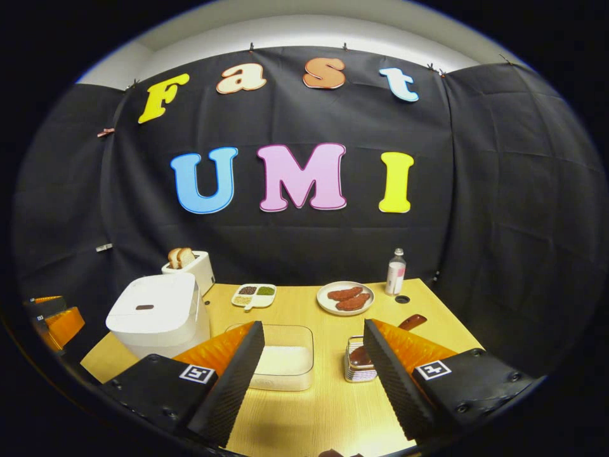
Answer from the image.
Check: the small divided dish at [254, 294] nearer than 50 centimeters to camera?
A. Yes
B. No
B. No
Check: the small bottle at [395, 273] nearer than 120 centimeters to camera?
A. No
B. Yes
B. Yes
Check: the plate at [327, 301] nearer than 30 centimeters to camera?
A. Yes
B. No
B. No
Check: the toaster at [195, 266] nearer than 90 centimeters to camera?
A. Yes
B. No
A. Yes
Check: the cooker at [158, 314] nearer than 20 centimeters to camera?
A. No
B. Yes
A. No
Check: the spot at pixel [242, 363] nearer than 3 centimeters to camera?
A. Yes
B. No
B. No
